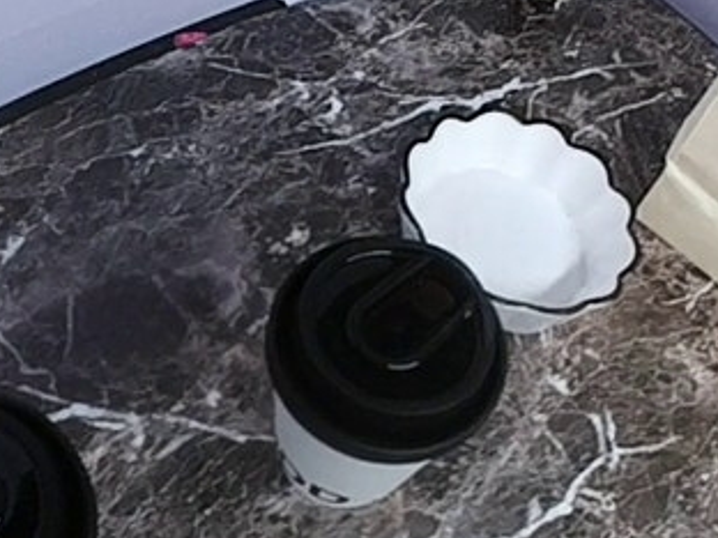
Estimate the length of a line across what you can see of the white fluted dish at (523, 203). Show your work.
Actual size ≈ 13.5 cm
Opposite edges: (435, 132), (608, 297)
Size in pixels = √((608 − 435)² + (297 − 132)²) = 239 px
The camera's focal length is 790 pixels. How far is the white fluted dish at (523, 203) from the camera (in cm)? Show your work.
Depth = focal length × actual size ÷ size in pixels = 790 × 13.5 ÷ 239 = 44.6 cm
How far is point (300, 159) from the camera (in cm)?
46.5
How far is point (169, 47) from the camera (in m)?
0.517
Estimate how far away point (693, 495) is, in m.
0.389
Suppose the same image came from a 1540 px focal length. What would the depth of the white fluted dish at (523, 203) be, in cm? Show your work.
Depth = focal length × actual size ÷ size in pixels = 1540 × 13.5 ÷ 239 = 87.0 cm
